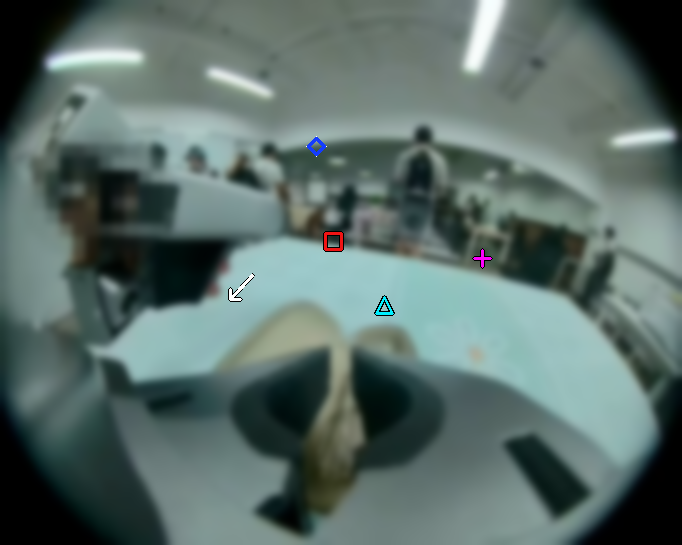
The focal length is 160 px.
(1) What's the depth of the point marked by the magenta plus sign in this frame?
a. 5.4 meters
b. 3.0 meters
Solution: b.
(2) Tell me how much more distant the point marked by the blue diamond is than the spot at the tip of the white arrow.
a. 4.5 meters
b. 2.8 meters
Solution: b.
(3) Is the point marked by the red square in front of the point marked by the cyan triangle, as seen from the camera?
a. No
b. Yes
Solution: a.
